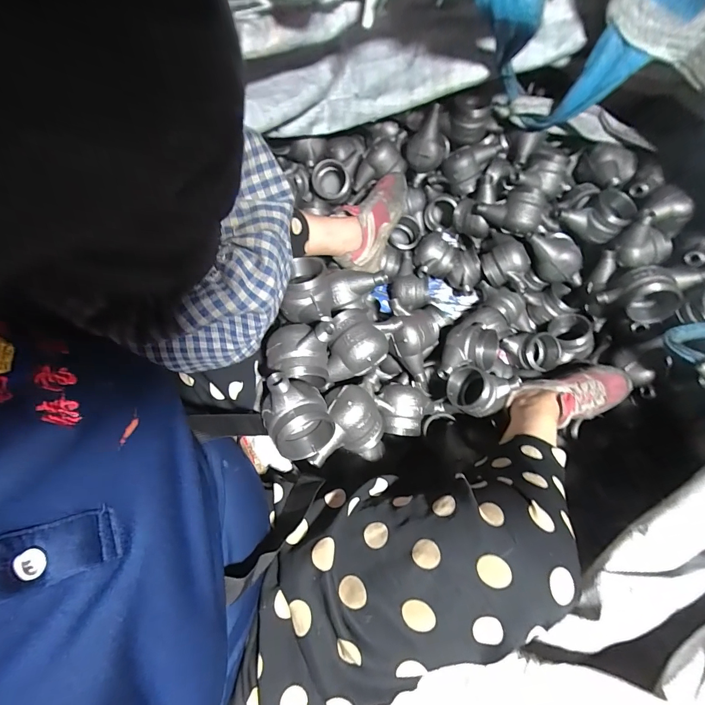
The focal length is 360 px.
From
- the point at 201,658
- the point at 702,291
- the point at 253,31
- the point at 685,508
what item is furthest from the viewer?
the point at 702,291

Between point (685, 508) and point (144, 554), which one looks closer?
point (144, 554)

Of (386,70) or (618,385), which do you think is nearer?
(618,385)

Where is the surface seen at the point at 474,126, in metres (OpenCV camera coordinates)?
(0.249, -0.461, 0.726)

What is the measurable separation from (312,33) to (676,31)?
0.549 meters

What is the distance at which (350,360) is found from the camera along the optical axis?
509mm

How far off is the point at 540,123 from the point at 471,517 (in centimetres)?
74.5

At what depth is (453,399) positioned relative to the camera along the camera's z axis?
2.168ft

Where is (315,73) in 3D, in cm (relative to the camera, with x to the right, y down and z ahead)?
(-6.7, -50.4, 64.2)

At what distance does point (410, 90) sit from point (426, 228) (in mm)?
280

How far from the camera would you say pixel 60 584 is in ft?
0.509

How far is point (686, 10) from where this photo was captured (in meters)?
0.519

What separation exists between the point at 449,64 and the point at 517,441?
66.9 cm

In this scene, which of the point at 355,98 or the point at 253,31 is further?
the point at 355,98

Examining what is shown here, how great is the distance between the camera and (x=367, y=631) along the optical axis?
0.307 meters

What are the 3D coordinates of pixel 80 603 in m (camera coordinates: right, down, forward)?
(-0.123, 0.114, 0.161)

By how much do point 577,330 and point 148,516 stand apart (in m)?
0.814

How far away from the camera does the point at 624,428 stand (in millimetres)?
648

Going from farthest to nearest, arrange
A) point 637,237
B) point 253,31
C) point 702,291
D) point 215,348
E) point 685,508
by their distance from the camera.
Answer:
point 637,237, point 702,291, point 253,31, point 685,508, point 215,348

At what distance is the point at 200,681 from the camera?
19.3cm

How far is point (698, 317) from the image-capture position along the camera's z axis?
0.602m

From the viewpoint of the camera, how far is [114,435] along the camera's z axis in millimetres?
200

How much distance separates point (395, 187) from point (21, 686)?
0.775 m
